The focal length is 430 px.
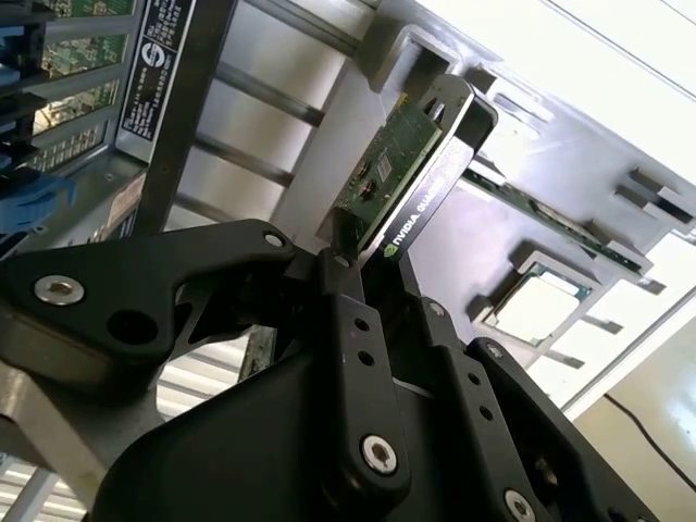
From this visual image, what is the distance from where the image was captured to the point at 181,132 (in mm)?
215

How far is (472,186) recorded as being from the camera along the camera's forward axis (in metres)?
0.218

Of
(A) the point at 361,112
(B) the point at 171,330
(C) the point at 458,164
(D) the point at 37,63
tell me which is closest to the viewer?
(B) the point at 171,330

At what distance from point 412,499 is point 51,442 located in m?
0.054

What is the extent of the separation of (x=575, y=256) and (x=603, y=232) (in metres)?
0.025

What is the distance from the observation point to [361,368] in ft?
0.256

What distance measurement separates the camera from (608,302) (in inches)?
11.67

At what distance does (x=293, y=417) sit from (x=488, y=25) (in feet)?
0.695

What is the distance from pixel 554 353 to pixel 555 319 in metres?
0.058

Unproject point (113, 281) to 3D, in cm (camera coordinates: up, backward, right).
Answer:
(-0.4, -7.3, -4.0)

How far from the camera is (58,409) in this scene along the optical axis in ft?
0.198

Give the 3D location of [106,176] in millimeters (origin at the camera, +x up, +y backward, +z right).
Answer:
(38, -196, -111)

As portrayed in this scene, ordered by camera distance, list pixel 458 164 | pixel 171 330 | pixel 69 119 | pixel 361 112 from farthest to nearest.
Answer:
pixel 361 112
pixel 69 119
pixel 458 164
pixel 171 330

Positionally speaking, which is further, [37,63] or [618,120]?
[618,120]

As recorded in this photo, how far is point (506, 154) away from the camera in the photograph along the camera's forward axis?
23.6cm

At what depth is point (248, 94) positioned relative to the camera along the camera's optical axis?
0.735ft

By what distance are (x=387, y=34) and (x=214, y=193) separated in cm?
12.9

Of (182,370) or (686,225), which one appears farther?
(182,370)

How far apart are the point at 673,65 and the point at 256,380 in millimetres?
264

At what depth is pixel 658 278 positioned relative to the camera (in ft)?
0.942

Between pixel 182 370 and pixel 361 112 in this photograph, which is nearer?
pixel 361 112

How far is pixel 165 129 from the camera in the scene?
0.214 metres

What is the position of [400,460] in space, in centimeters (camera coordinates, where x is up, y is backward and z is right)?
(-2.9, -6.3, 0.8)
